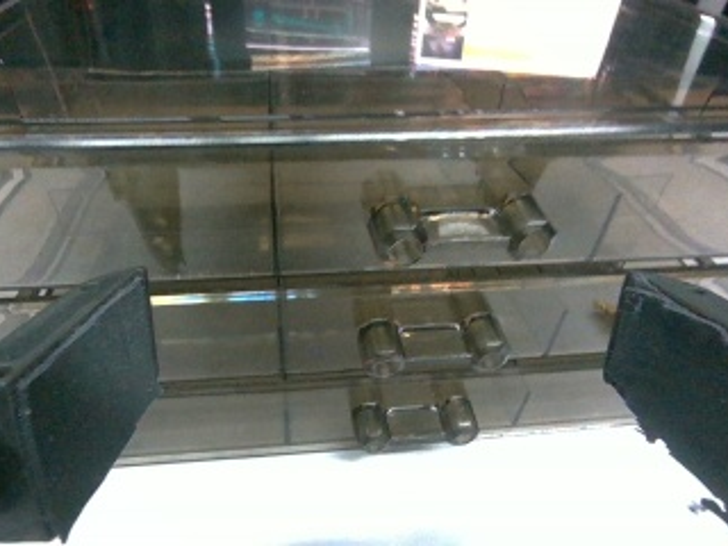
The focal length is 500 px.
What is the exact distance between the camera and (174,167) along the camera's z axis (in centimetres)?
8.5

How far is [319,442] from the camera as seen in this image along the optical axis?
5.82 inches

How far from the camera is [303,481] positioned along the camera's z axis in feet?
0.473

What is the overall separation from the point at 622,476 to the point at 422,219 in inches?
4.48

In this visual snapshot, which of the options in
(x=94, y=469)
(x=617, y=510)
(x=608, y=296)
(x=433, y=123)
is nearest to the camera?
(x=94, y=469)

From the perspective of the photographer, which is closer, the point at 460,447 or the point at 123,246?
the point at 123,246

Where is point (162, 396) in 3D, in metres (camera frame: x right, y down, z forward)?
(-0.052, 0.032, 0.125)

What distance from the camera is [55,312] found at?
71 mm

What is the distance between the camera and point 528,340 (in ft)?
0.431

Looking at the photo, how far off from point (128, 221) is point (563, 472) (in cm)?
14.1

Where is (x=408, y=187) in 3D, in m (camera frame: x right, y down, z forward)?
(0.008, -0.016, 0.095)

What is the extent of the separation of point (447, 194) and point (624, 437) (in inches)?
4.61

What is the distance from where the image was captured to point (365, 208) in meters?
0.097

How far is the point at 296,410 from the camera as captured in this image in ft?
0.449

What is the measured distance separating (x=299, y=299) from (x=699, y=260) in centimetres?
8.6

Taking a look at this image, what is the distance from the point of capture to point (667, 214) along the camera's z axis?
0.362 ft

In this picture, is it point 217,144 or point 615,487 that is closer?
point 217,144
